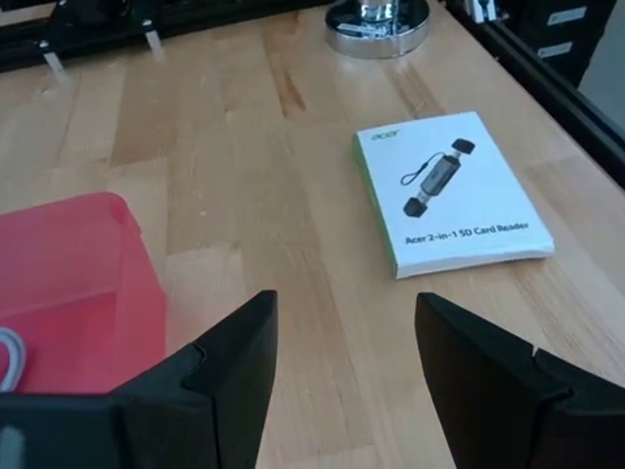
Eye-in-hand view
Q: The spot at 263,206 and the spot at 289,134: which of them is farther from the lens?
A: the spot at 289,134
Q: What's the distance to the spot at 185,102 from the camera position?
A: 0.368 m
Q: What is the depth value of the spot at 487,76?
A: 0.351 m
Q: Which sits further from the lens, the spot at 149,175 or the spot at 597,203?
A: the spot at 149,175
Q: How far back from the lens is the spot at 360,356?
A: 0.208 m
